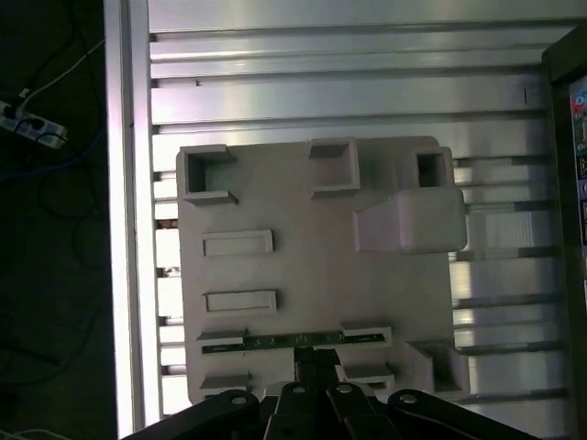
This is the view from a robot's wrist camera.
* **the floor at 55,276 distance from lens (centimetres):** 109.7
* **camera range to the white power strip at 32,128 (centimetres):** 108.9
* **sensor-to-point 190,52 distance (centimetres):** 30.7
* **point 260,244 or point 102,44 in front:** point 260,244
* **point 27,48 observed depth (centimetres):** 112.1
